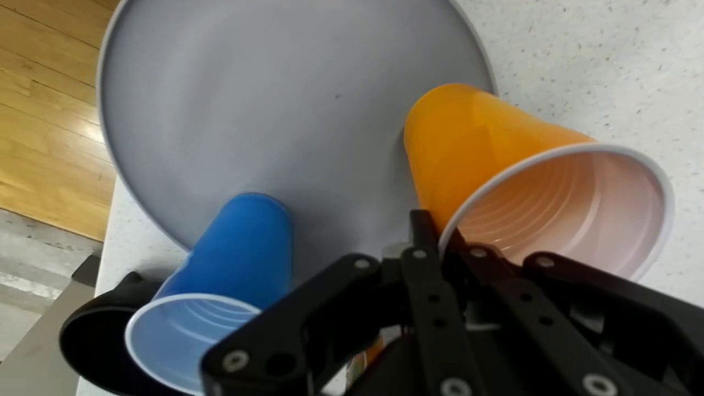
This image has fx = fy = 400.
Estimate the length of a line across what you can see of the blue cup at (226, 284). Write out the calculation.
Real span ≈ 13.3 cm
Endpoints: (150, 376), (286, 212)
Span in pixels = √((286 - 150)² + (376 - 212)²) = 213 px
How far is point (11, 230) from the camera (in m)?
1.437
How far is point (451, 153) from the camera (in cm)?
16.1
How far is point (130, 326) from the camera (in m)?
0.215
